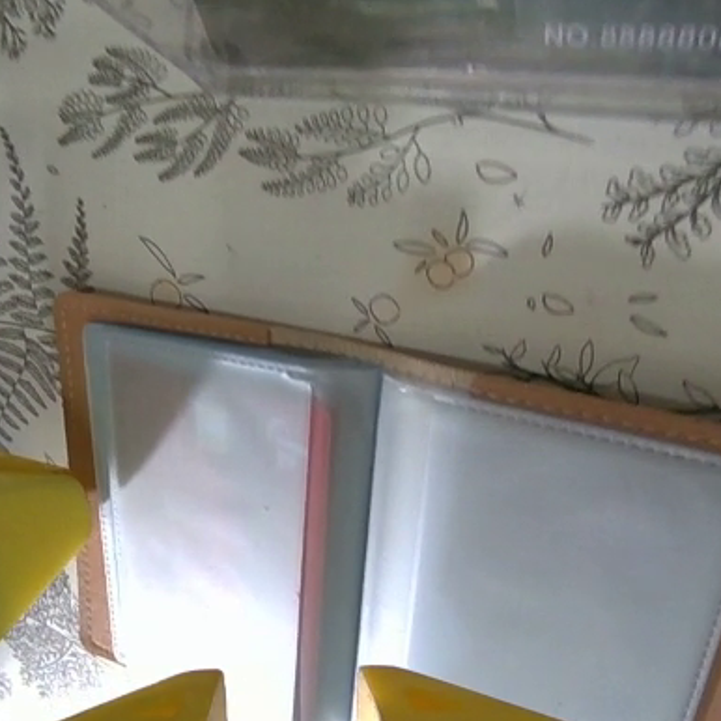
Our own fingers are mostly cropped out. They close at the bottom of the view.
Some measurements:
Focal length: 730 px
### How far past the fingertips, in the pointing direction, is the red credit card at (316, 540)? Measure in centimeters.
5.4 cm

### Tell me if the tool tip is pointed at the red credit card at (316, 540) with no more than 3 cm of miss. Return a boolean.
True

